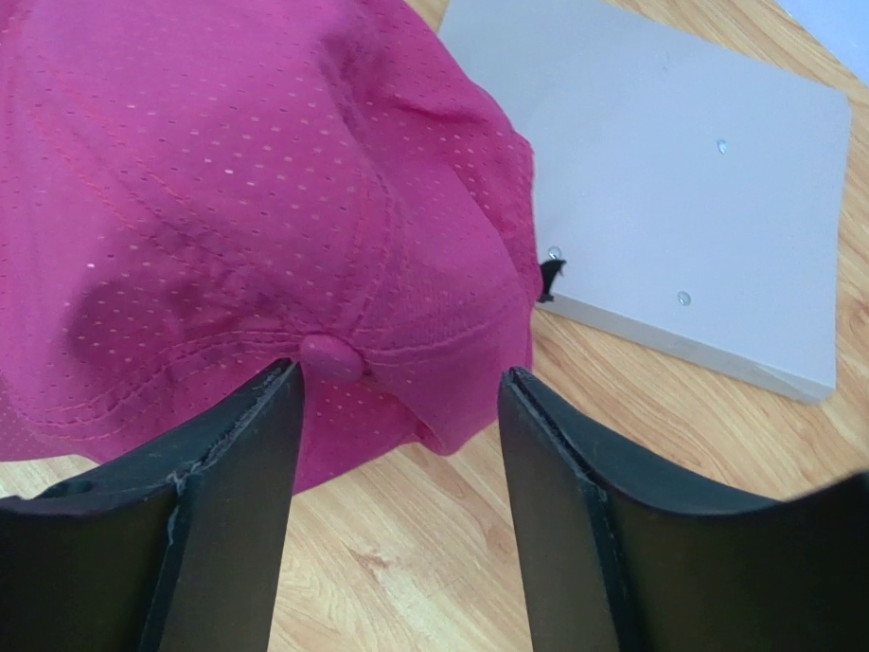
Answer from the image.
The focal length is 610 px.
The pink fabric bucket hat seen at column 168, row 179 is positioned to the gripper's left.
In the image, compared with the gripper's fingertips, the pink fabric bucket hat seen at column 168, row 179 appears higher.
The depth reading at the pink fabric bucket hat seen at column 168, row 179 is 11.9 cm.
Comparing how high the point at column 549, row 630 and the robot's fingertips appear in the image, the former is lower.
